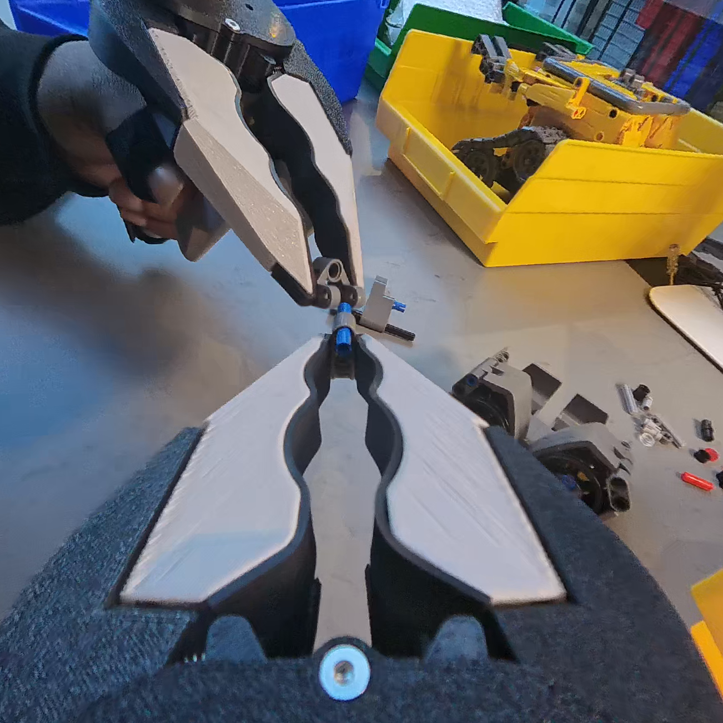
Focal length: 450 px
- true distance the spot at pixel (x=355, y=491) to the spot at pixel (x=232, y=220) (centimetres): 12.2
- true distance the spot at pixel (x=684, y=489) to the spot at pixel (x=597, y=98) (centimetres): 28.3
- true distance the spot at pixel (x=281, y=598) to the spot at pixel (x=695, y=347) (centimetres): 39.7
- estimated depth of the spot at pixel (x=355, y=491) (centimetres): 19.6
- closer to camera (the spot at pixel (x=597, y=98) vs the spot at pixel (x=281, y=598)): spot at pixel (x=281, y=598)
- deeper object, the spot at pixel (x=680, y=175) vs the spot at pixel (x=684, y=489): spot at pixel (x=680, y=175)
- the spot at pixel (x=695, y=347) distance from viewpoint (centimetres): 35.6
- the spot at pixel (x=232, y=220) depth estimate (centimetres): 14.4
